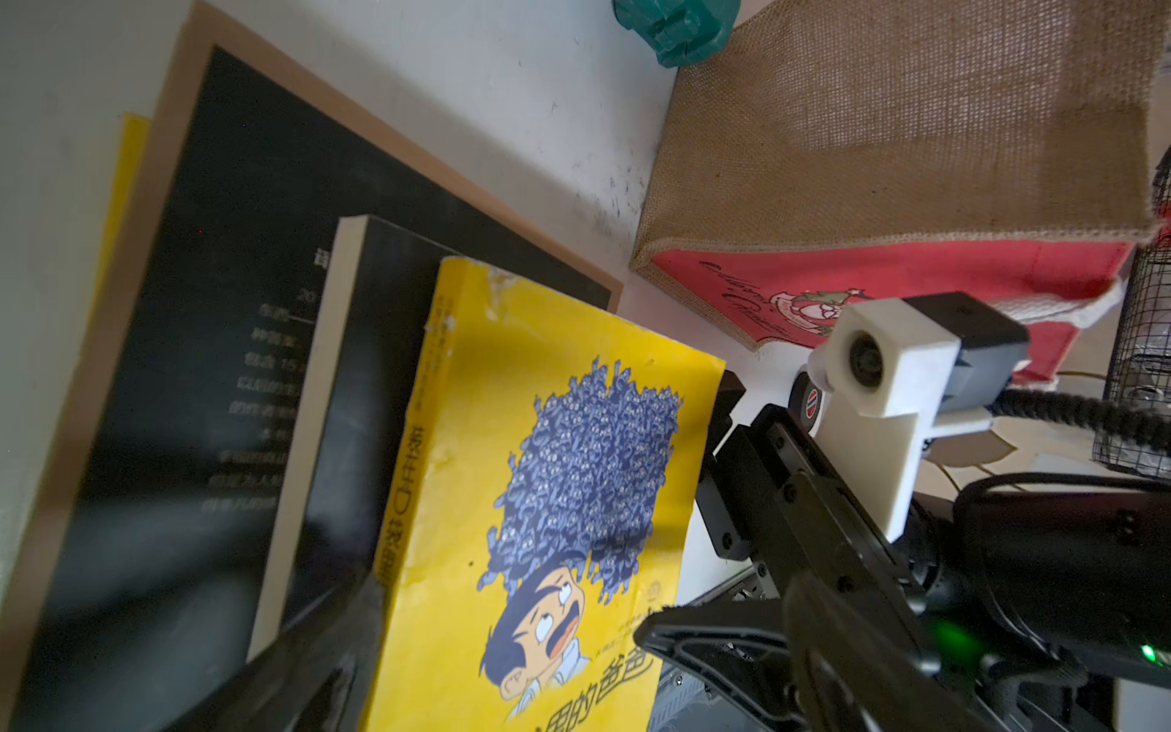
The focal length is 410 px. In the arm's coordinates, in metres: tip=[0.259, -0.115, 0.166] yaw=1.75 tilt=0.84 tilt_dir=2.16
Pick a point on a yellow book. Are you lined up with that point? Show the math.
Yellow book: at (551, 453)
Going straight down, the gripper lands at: (507, 540)
Error right in the image: about 0.018 m
Error up in the image: about 0.019 m
Image right, in the arm's axes = (cos(yaw), sin(yaw)) = (cos(1.75), sin(1.75)) = (-0.178, 0.984)
Image up, in the arm's axes = (-sin(yaw), cos(yaw)) = (-0.984, -0.178)
Move = error right * image right + error up * image up = 0.018 * (-0.178, 0.984) + 0.019 * (-0.984, -0.178) = (-0.022, 0.014) m
Goal = tip + move = (0.259, -0.115) + (-0.022, 0.014) = (0.237, -0.101) m
Length of the move = sqrt((-0.022)^2 + 0.014^2) = 0.026 m
Lined up (within 0.02 m)? 0.026 >= 0.02, so no
